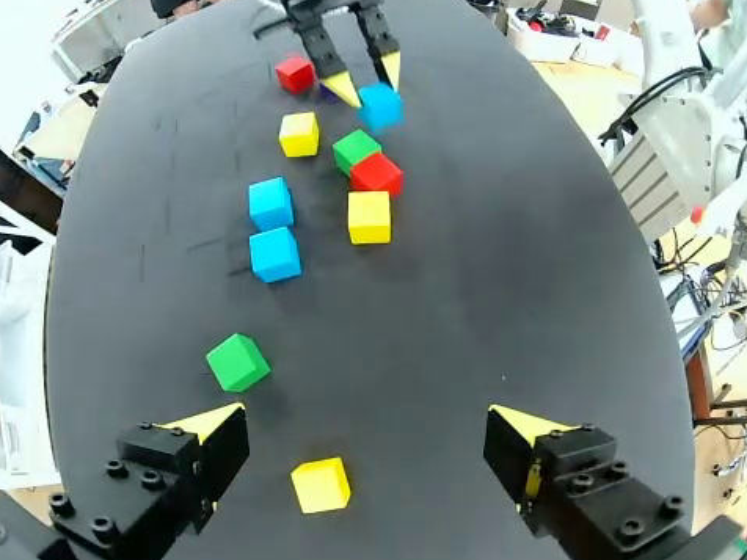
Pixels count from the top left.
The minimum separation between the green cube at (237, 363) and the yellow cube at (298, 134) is 171 millimeters.
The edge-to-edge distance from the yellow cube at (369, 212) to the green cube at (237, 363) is 105 millimeters.
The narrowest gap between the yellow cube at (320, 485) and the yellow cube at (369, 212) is 160 millimeters.
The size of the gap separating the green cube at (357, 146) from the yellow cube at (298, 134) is 26 millimeters.
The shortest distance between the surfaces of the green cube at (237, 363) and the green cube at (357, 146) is 153 millimeters.
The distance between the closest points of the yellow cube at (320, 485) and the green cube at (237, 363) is 66 millimeters.
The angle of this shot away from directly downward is 19°.
